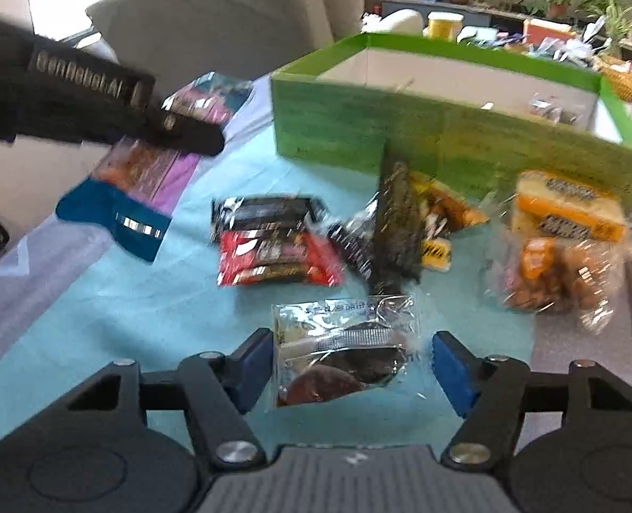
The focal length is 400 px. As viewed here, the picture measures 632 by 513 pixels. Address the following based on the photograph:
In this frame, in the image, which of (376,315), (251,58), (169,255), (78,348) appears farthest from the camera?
(251,58)

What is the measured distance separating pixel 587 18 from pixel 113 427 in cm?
263.3

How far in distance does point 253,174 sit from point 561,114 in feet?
0.946

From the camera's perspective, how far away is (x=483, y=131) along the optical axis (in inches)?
8.76

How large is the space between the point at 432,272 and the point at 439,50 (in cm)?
29.6

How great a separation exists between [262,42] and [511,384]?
700 millimetres

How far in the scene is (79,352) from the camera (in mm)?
175

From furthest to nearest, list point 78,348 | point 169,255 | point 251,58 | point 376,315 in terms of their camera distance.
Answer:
1. point 251,58
2. point 169,255
3. point 78,348
4. point 376,315

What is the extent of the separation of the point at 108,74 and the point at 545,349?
21.0cm

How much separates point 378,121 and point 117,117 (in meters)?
0.182

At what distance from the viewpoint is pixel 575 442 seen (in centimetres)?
4.9

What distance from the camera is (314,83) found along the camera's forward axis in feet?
0.842

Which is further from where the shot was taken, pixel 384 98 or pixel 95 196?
pixel 384 98

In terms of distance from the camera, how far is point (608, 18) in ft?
2.661

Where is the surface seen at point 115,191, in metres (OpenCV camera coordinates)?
(-0.086, -0.027, 0.152)

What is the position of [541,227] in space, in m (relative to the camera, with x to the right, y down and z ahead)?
(0.124, -0.015, 0.194)

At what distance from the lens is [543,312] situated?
0.583 feet

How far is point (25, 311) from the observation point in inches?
7.73

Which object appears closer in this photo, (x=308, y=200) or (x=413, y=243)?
(x=413, y=243)

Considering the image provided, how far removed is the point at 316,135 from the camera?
28.4 cm

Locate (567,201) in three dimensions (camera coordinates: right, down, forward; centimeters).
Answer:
(14.0, -3.0, 18.9)

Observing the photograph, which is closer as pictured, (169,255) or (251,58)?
(169,255)

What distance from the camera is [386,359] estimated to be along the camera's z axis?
0.124 metres
